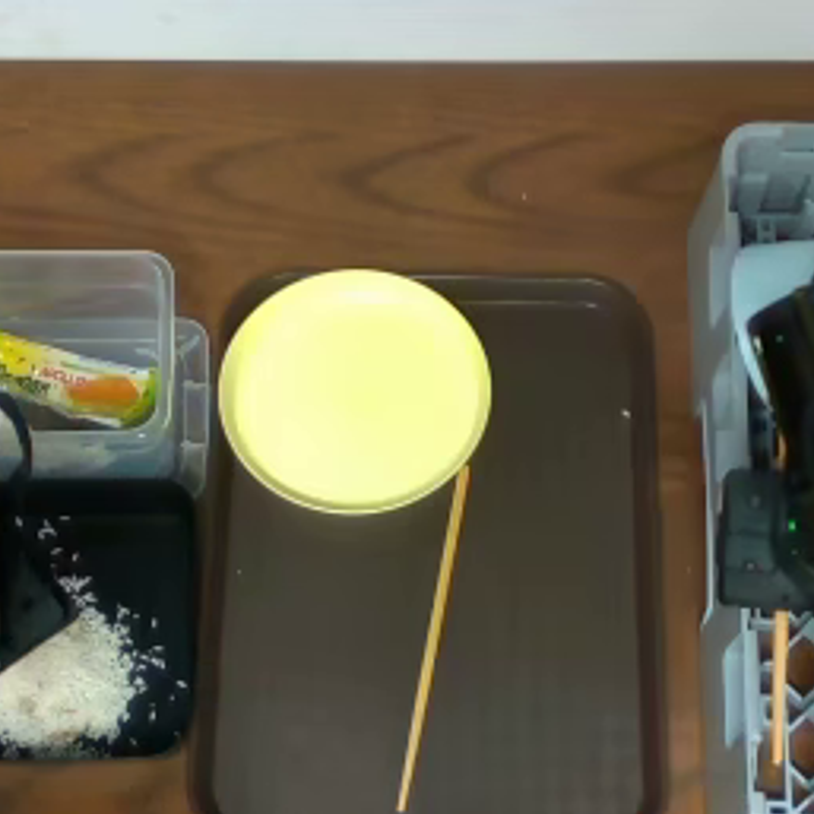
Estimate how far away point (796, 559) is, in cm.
66.3
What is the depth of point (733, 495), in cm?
70.2
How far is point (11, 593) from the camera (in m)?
0.704
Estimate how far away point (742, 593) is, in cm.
69.6
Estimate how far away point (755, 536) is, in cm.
69.9
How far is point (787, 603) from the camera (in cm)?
69.8
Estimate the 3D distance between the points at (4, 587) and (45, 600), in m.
0.021
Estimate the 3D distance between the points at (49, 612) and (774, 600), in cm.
35.1
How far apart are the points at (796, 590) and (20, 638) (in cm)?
37.6
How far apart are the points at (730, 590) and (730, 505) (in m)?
0.042
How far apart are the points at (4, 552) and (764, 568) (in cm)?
36.9
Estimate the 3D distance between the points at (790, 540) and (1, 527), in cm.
37.5
